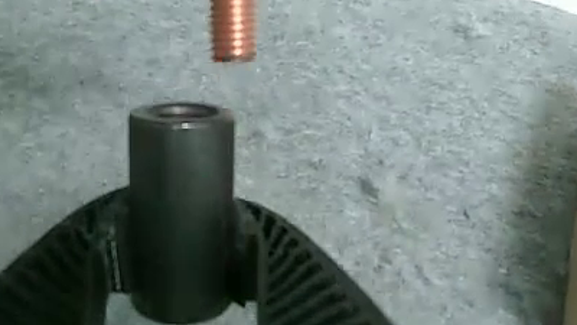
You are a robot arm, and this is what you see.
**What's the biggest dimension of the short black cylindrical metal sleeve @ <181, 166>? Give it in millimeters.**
close to 39 mm

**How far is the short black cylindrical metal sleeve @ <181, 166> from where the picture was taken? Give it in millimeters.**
Somewhere near 110 mm.

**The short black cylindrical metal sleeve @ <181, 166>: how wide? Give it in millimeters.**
Best guess: 19 mm.

